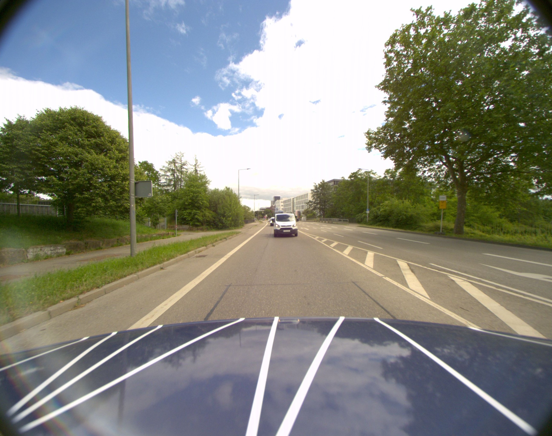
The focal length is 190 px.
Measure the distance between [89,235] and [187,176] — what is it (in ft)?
68.9

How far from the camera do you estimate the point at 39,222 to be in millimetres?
12149

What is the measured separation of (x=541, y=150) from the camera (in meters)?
11.3

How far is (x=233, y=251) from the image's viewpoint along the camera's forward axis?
995 cm

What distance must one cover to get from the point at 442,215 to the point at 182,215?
42.9m

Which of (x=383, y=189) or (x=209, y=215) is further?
(x=383, y=189)

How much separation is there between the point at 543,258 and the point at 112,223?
25.7 metres

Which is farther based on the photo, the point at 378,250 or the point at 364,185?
the point at 364,185

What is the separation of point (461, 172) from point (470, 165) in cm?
165

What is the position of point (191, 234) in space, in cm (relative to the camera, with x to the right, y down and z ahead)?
(-1060, 183, 2409)

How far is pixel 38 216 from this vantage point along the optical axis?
1322 centimetres

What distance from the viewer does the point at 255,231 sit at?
25.3m

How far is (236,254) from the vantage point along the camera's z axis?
9.24 meters

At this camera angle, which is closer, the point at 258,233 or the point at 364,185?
the point at 258,233

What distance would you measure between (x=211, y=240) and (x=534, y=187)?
21173 millimetres

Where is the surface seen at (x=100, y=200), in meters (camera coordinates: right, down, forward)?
(-10.29, -1.14, 11.31)

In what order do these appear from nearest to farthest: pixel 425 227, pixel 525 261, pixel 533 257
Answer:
1. pixel 525 261
2. pixel 533 257
3. pixel 425 227

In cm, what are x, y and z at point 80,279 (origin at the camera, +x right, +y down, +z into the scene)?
(-482, 146, 475)

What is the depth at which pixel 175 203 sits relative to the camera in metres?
32.6

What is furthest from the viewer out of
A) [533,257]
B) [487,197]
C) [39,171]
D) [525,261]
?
[487,197]

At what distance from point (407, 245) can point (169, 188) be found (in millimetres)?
38179

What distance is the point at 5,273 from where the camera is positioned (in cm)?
759

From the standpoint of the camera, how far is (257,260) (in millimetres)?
7866
